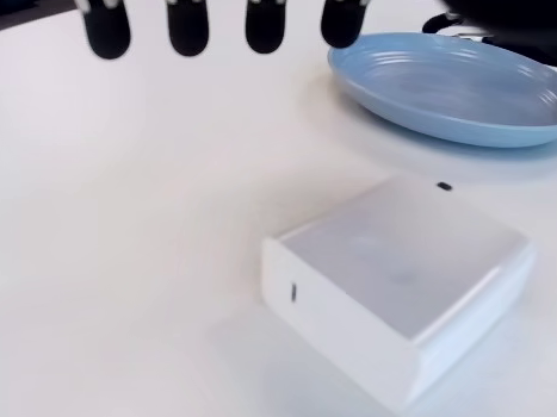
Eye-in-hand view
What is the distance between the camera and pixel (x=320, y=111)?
11.0 in
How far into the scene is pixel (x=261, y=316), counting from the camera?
6.0 in
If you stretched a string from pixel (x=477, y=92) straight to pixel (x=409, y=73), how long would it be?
2.0 in
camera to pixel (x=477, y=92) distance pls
11.8 in
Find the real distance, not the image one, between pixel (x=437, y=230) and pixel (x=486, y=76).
8.9 in
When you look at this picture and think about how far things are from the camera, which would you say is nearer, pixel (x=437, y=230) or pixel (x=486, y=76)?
Pixel (x=437, y=230)
